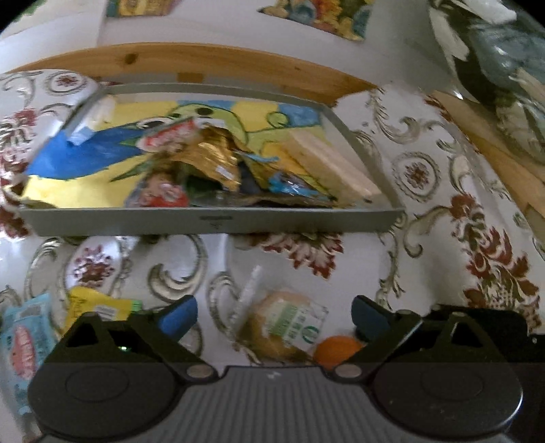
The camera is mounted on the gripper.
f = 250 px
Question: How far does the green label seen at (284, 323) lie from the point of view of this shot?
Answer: Approx. 170 mm.

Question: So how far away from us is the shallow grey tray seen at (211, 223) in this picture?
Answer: Approx. 182 mm.

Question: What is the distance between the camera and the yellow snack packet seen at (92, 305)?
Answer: Approx. 132 mm.

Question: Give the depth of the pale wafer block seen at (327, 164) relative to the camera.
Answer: Approx. 251 mm.

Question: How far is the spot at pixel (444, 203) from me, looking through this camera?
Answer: Approx. 232 mm.

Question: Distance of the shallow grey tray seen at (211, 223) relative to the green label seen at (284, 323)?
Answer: Approx. 90 mm.

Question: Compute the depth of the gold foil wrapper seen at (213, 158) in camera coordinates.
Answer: Approx. 204 mm.

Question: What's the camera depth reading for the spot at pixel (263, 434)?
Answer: Approx. 38 mm.

